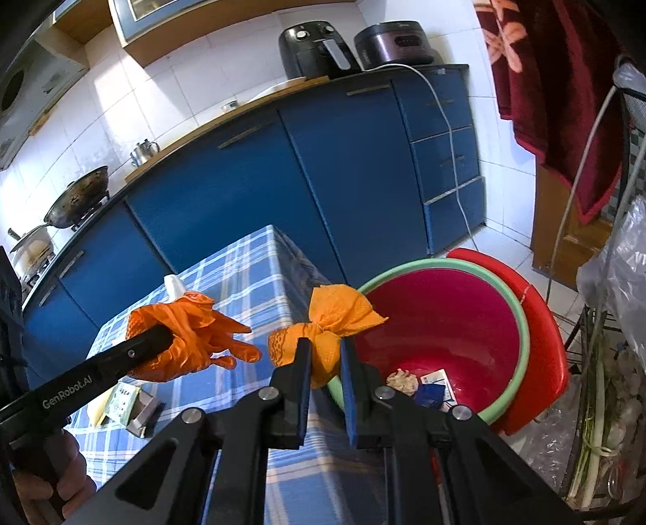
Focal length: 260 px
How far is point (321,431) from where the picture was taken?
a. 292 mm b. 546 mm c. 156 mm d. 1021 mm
c.
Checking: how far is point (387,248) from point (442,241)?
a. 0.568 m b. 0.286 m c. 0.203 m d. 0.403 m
b.
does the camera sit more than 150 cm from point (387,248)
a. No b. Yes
a.
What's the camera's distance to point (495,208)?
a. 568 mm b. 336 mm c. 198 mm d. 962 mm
d.
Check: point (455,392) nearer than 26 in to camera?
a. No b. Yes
b.
